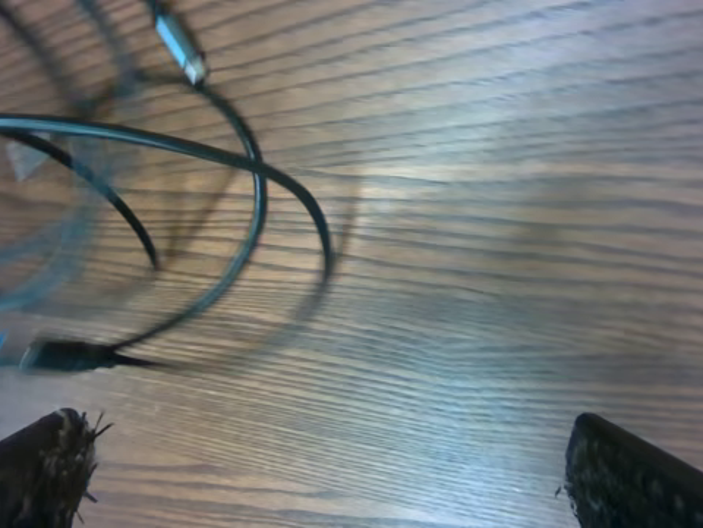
Comparing how far the spot at [10, 291] and the spot at [314, 217] are from the camera, the nearer is the spot at [314, 217].
Seen from the camera, the spot at [333, 107] lies at a depth of 19.8 centimetres.
In this photo, of the spot at [670, 198] and the spot at [437, 451], the one closer to the camera is the spot at [670, 198].
